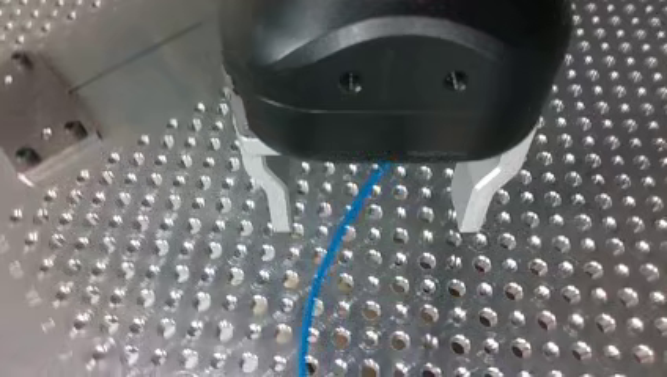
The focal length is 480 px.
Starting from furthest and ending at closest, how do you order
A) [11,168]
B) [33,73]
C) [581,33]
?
[581,33], [33,73], [11,168]

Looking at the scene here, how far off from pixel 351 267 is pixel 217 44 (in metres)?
0.192

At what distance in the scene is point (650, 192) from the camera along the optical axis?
27.1cm

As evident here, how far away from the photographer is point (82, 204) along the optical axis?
0.883 feet

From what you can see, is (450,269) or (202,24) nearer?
(450,269)

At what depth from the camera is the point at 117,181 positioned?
277 millimetres

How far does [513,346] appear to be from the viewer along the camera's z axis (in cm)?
22.7

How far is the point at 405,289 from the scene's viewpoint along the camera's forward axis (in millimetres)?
242

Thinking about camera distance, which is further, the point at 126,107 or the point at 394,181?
the point at 126,107

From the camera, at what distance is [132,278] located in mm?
246

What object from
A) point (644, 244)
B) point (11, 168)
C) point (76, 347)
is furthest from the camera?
point (11, 168)

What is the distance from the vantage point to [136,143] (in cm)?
29.1

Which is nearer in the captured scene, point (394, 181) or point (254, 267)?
point (254, 267)

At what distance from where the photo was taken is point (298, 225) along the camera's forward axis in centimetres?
26.0

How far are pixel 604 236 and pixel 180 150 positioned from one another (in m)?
0.245

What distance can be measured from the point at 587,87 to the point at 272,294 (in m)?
0.241

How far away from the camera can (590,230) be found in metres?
0.259

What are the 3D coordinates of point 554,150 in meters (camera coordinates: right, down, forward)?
(0.129, -0.032, 0.287)

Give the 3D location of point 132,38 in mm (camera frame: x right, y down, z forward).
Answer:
(-146, -117, 339)

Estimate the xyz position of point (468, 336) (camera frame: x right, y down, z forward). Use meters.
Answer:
(0.062, 0.064, 0.230)

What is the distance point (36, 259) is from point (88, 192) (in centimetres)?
4.5

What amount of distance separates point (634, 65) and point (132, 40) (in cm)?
34.6

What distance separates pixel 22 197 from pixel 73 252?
2.05 inches
